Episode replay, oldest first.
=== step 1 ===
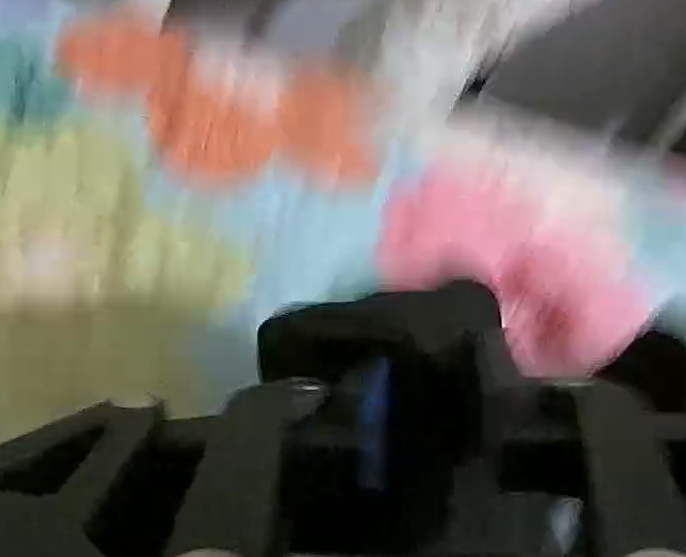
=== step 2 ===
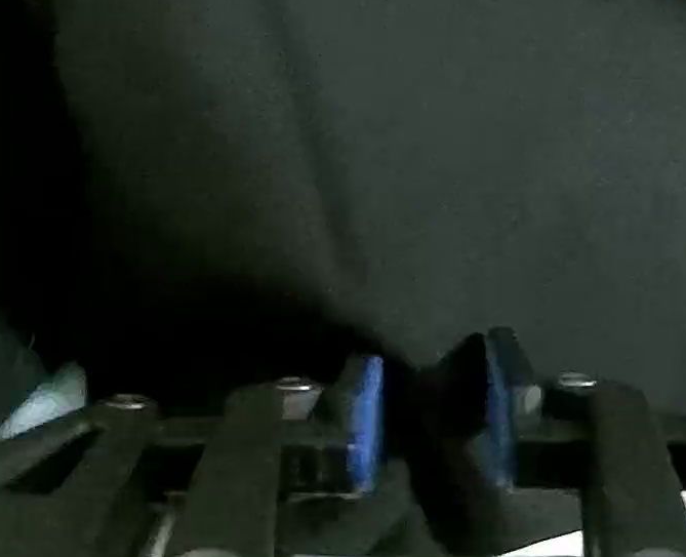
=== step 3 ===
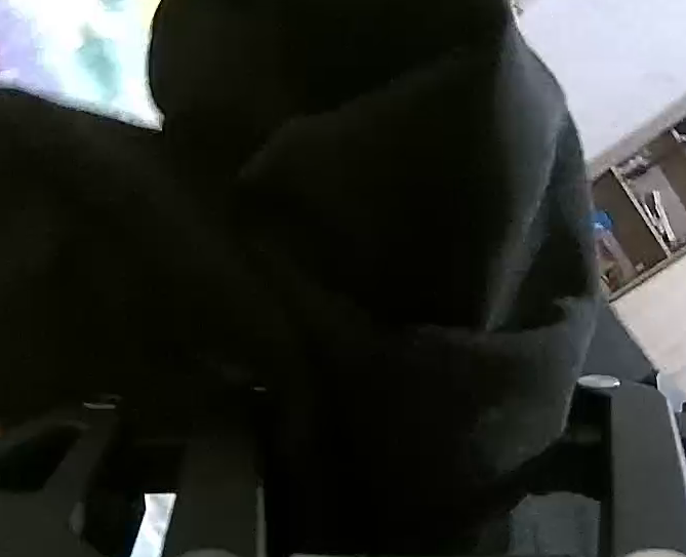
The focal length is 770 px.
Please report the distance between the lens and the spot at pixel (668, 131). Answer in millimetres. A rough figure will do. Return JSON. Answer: {"value_mm": 3021}
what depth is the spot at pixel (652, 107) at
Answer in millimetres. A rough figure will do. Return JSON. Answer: {"value_mm": 3055}
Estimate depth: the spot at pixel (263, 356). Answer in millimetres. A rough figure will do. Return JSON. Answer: {"value_mm": 103}
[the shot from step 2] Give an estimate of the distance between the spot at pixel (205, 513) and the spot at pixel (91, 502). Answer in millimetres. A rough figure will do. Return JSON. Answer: {"value_mm": 13}
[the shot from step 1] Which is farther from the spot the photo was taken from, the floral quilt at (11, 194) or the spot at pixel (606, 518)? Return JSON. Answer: {"value": "floral quilt at (11, 194)"}
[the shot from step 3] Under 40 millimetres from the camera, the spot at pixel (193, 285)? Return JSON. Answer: {"value": false}
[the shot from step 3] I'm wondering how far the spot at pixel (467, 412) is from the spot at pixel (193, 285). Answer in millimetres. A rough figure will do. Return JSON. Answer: {"value_mm": 41}
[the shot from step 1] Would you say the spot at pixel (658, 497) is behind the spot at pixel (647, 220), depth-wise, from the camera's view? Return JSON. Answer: {"value": false}
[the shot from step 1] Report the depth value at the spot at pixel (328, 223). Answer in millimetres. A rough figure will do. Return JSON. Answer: {"value_mm": 302}
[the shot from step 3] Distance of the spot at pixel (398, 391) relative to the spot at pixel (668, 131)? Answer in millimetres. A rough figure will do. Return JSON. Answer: {"value_mm": 3290}
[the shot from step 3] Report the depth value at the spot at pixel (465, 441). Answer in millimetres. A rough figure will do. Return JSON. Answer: {"value_mm": 96}
